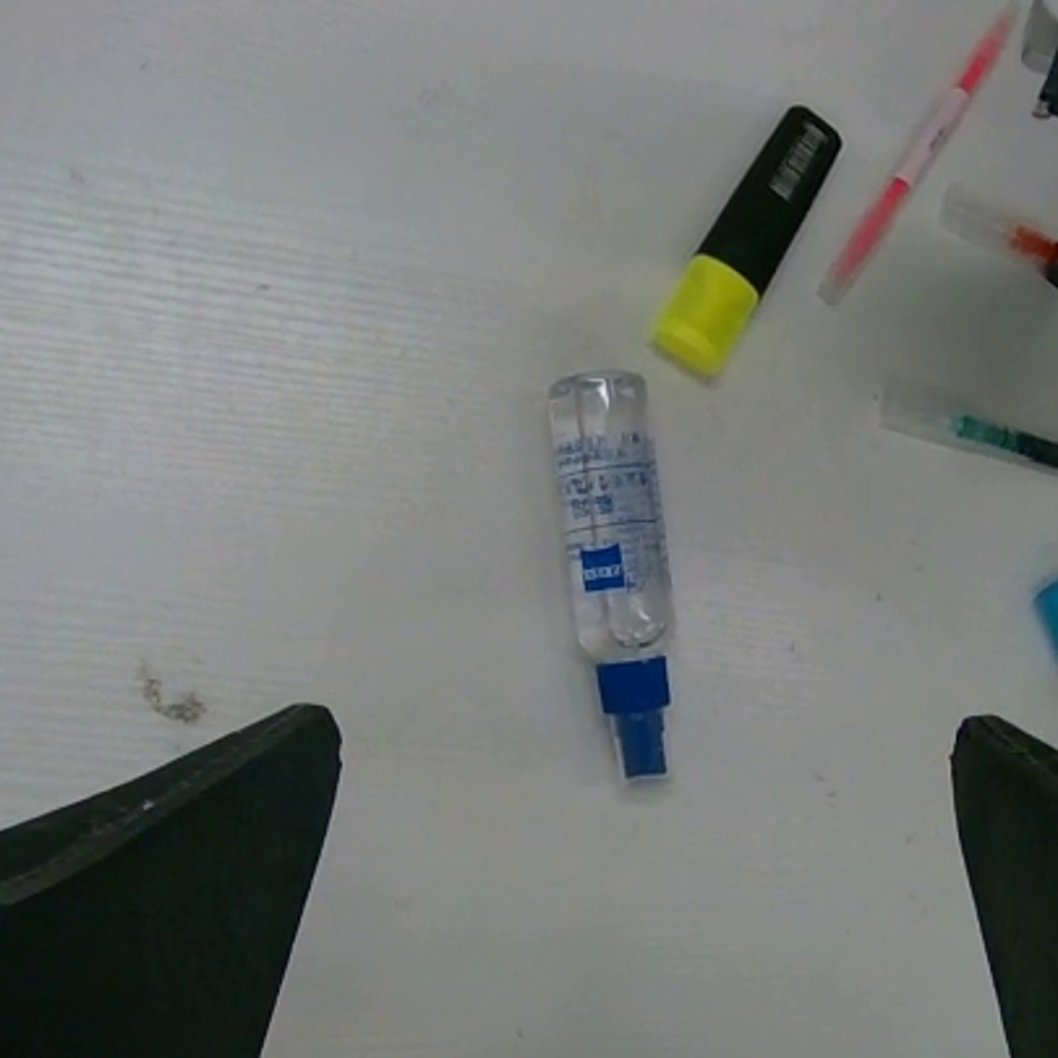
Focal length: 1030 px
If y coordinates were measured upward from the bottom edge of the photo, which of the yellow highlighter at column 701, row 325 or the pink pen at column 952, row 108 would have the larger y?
the pink pen
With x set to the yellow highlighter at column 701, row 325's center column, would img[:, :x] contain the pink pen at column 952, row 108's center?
no
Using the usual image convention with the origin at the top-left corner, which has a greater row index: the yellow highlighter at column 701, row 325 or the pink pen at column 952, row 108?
the yellow highlighter
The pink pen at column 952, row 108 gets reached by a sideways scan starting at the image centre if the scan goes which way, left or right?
right
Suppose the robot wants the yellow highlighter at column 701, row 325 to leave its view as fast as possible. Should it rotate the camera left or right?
left
